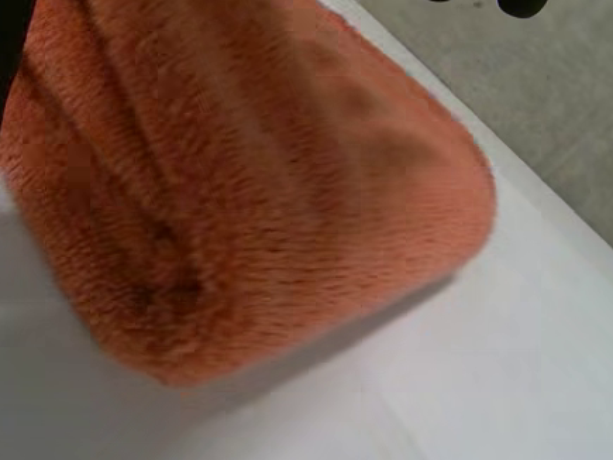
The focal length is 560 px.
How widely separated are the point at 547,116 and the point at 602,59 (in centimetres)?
8.1

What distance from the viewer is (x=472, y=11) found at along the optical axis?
27.54 inches

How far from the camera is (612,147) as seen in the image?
24.34 inches

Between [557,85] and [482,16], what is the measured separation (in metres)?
0.13

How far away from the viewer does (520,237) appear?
15.13 inches

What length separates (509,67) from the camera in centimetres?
67.7

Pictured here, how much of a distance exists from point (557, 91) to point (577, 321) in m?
0.40

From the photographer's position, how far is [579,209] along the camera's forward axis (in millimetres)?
638

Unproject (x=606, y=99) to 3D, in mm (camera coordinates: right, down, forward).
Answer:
(327, -143, 618)

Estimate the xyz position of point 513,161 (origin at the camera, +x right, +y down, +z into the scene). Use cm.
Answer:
(22.9, -7.7, 62.8)

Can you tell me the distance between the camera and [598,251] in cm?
54.0

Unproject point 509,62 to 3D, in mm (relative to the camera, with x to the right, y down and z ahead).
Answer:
(246, -203, 677)

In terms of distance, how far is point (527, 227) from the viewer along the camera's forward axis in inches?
16.63

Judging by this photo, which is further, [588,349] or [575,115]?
[575,115]

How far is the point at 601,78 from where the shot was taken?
0.62 metres

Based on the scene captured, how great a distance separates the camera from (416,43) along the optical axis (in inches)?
29.38

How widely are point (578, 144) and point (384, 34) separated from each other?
280 mm

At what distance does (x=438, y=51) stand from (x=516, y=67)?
0.341 feet

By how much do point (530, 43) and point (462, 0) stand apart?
107 mm
